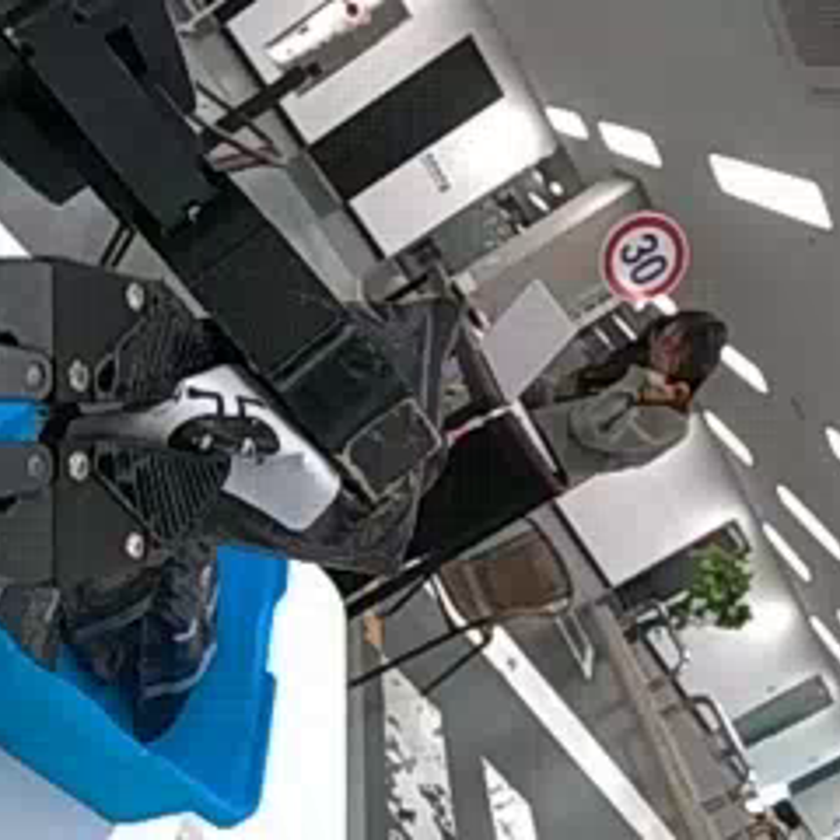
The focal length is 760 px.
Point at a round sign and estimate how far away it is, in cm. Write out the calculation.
Position in the image: (649, 253)
Opposite edges: (645, 211), (645, 299)
Apparent span = 299 - 211 = 88 px
Real span: about 41.5 cm
Depth = focal length * real span / apparent span = 760 * 41.5 / 88 = 358.4 cm
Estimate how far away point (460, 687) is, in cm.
336.0
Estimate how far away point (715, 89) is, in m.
4.101
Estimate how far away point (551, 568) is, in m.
2.696
